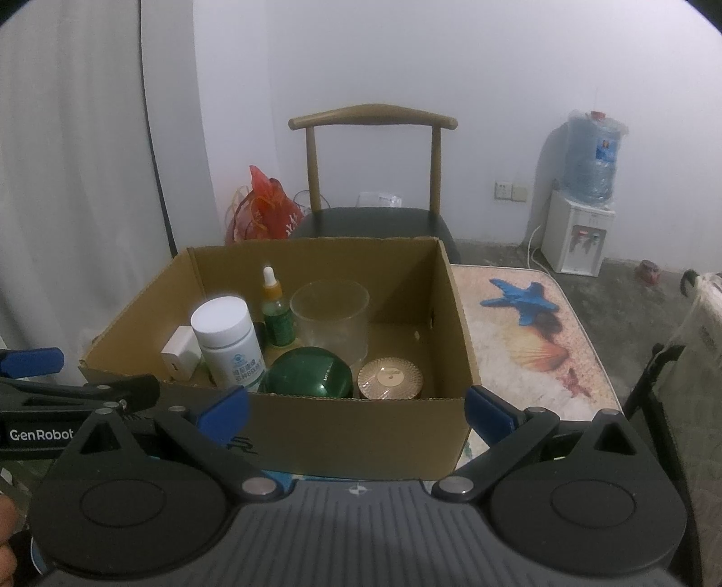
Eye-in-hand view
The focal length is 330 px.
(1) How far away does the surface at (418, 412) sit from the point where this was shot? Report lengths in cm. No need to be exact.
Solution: 20
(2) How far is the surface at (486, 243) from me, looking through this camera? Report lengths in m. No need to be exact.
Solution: 1.69
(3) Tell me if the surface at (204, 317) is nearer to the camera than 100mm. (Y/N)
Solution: N.
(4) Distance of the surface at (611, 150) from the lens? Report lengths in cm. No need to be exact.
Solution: 103
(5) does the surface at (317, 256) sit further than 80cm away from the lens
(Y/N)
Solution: N.
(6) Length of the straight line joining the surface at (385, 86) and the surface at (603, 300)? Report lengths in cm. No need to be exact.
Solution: 142
